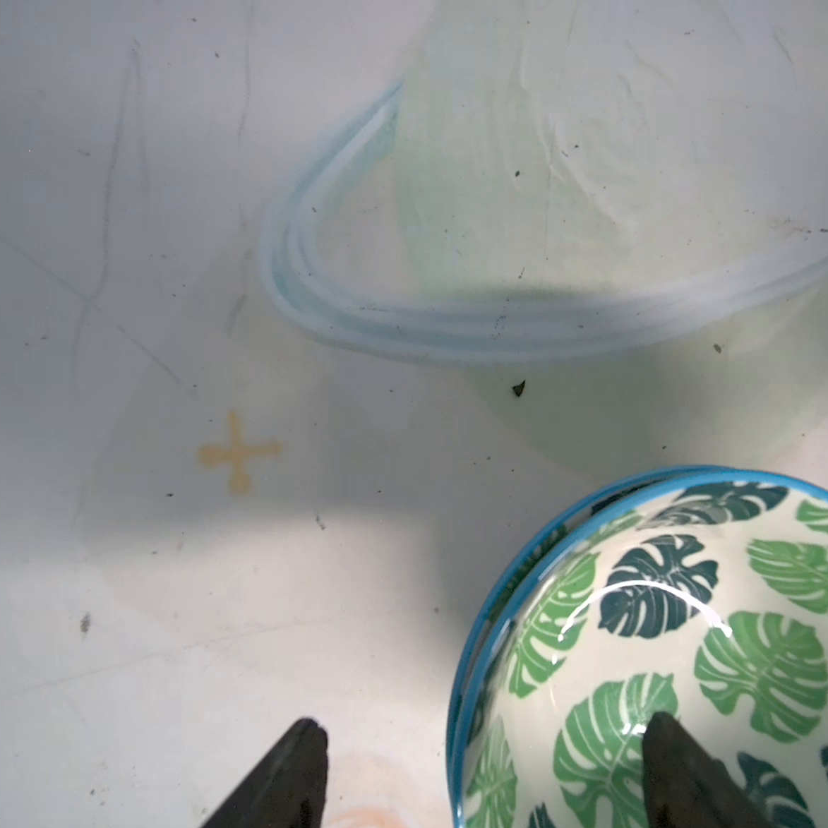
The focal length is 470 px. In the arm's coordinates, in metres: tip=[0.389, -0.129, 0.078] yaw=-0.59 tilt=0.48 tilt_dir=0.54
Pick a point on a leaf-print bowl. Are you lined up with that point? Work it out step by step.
Leaf-print bowl: at (726, 604)
Where the gripper would land: (442, 600)
Error right in the image ≈ 0.085 m
Error up in the image ≈ 0.001 m
Image right, in the arm's axes = (cos(yaw), sin(yaw)) = (cos(-0.59), sin(-0.59)) = (0.831, -0.556)
Image up, in the arm's axes = (-sin(yaw), cos(yaw)) = (0.556, 0.831)
Move = error right × image right + error up × image up = 0.085 × (0.831, -0.556) + 0.001 × (0.556, 0.831) = (0.071, -0.046) m
New position = tip + move = (0.389, -0.129) + (0.071, -0.046) = (0.460, -0.175) m
Length of the move = √(0.071² + (-0.046)²) = 0.085 m
Lined up (within 0.02 m)? 0.085 ≥ 0.02, so no
